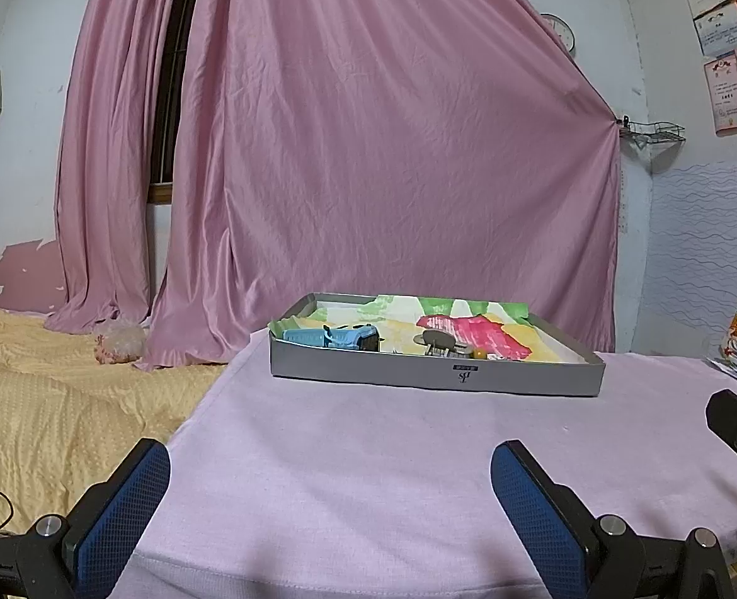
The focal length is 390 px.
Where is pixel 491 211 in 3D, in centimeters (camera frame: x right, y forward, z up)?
(40.4, 120.3, 29.1)

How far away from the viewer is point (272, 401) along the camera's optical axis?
29.8cm

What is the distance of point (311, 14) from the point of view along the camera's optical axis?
1.089m

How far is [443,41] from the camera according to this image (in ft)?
3.604

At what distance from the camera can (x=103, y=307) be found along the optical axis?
4.570 feet

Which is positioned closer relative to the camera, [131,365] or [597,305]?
[131,365]

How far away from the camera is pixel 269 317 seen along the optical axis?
1045mm

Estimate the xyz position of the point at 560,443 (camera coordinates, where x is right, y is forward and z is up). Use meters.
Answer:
(0.153, 0.262, -0.108)

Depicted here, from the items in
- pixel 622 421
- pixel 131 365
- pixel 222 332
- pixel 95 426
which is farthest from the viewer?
pixel 131 365

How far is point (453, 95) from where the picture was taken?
1.144m

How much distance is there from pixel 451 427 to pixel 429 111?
3.747 feet

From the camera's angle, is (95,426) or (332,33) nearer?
(95,426)

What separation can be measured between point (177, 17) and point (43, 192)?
3.361 feet

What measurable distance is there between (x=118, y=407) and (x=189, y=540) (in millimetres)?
799

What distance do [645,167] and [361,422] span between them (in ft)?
5.424

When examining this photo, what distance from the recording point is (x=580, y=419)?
0.996 feet

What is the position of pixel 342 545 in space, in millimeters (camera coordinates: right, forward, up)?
(-10, 158, -117)

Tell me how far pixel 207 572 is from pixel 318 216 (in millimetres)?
1100

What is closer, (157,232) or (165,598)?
(165,598)

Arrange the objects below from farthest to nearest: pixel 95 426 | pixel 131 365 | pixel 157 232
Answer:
pixel 157 232 > pixel 131 365 > pixel 95 426

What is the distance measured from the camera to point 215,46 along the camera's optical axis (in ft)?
3.466

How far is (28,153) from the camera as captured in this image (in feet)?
4.218

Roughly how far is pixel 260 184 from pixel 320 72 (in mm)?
443
